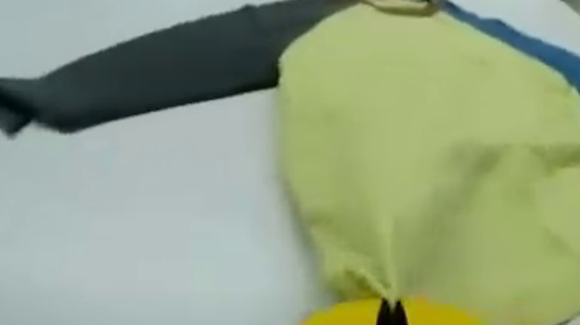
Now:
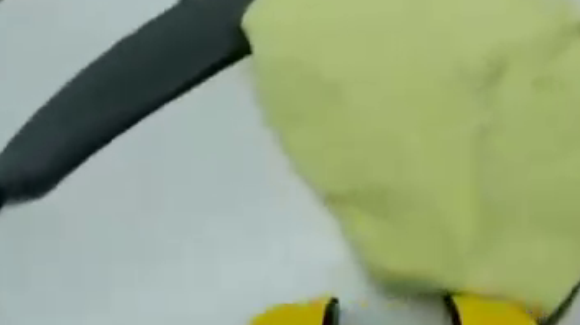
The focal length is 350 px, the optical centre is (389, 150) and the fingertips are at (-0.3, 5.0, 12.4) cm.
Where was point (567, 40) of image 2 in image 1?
[573, 157]
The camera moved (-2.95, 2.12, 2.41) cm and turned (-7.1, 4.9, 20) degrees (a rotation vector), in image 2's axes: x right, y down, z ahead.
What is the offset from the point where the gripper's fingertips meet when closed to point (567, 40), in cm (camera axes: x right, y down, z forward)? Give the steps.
In image 1: (573, 157)
Lens distortion: too large to triangulate
Depth: about 27.1 cm
Right of the camera: about 15.9 cm
Down from the camera: about -9.8 cm
From the fingertips = (right, down, depth) - fingertips = (15.9, -9.8, 27.1) - (-0.3, 5.0, 12.4) = (16.2, -14.8, 14.7) cm
Is that point where the fingertips would close? no
